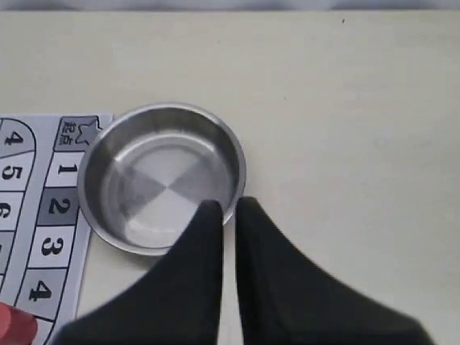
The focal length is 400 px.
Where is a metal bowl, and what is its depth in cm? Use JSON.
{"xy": [167, 157], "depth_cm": 47.7}
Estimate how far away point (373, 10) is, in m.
0.597
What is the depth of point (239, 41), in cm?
57.4
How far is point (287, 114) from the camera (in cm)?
50.5
